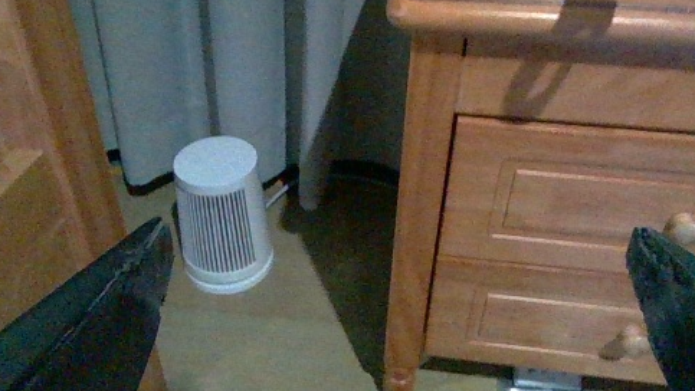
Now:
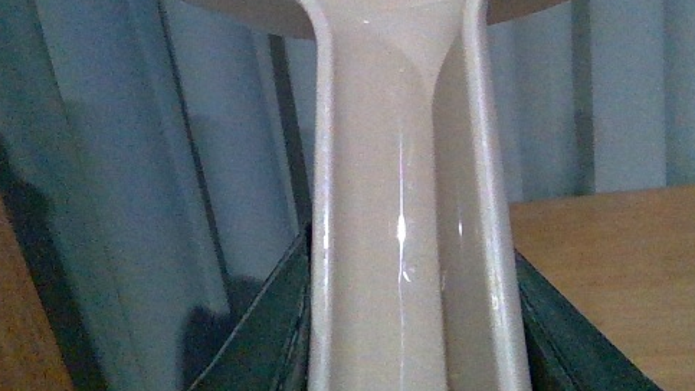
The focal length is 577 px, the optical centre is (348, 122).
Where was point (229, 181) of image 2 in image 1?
out of view
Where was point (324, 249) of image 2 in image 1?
moved
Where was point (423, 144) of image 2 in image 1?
out of view
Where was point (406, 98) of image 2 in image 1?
out of view
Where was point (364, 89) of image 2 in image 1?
out of view
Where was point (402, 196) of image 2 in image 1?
out of view
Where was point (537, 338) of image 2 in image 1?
on the gripper
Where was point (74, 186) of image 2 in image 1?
out of view
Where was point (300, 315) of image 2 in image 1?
on the gripper
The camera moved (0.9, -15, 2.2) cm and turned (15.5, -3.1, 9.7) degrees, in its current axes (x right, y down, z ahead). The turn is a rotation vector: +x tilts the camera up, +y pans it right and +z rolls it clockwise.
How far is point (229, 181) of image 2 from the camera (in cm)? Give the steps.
Same point in image 1: out of view, so can't triangulate
Depth by eye ≈ 69.8 cm
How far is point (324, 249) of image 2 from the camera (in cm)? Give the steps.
Same point in image 1: it moved, so can't triangulate
Depth by eye ≈ 8.0 cm
